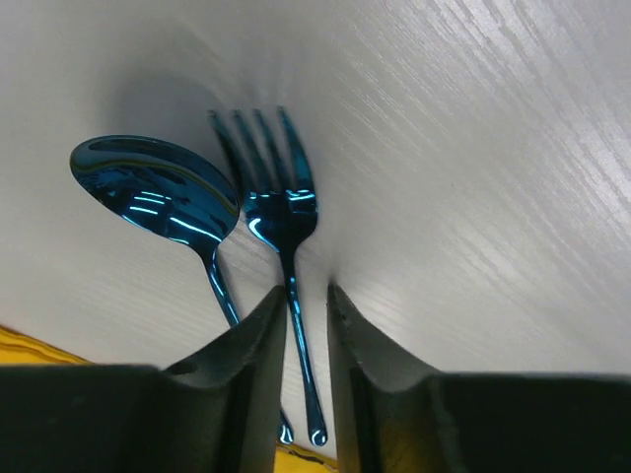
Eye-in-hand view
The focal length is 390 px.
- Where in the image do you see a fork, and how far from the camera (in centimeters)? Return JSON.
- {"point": [284, 212], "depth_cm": 12.2}
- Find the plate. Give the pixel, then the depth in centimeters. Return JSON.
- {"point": null, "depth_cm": null}
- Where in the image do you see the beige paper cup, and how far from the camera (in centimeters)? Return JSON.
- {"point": null, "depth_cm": null}
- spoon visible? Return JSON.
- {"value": true}
